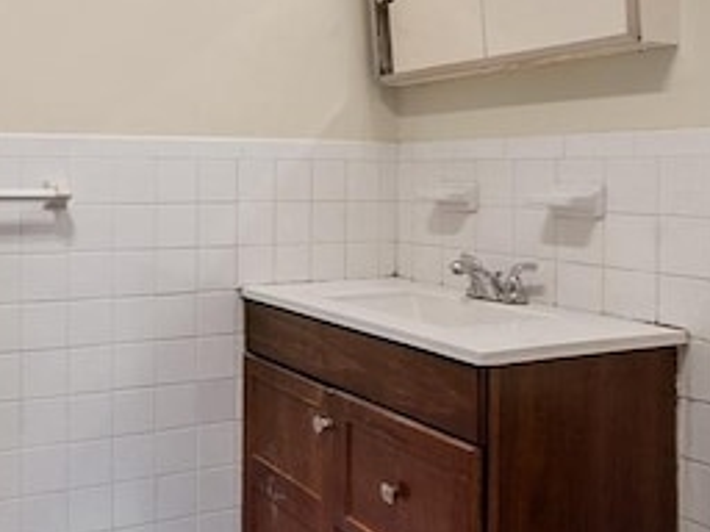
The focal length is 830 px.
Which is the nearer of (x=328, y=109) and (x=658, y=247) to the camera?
(x=658, y=247)

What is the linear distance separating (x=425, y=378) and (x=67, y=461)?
0.88 metres

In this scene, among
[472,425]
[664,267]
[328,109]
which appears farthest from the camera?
[328,109]

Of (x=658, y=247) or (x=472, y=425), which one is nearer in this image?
(x=472, y=425)

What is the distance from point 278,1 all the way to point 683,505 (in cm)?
140

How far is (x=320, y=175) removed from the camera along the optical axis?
226 centimetres

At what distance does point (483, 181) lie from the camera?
2162 millimetres

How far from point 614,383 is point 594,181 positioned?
46 cm

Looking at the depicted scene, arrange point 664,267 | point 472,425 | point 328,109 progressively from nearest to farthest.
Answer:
1. point 472,425
2. point 664,267
3. point 328,109

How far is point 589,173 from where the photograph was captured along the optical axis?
1934 millimetres

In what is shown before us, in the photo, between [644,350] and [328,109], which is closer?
[644,350]

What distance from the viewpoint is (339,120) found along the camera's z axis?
7.51 ft

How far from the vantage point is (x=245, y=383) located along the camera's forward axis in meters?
2.15

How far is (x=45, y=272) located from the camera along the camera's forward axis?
1.82 meters

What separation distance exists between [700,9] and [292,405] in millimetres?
1148

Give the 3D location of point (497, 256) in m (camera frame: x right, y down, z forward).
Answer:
(0.32, -0.03, 2.13)

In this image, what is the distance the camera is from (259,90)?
6.97 ft

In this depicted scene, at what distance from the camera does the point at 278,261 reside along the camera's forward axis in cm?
220

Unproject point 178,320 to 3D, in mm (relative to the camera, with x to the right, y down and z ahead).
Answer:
(-435, 135, 2045)

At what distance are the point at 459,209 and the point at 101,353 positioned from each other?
37.9 inches

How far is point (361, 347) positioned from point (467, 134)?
73 centimetres

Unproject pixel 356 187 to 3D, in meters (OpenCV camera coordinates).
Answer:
(-0.01, -0.22, 2.33)

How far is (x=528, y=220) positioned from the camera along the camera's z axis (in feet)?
6.77
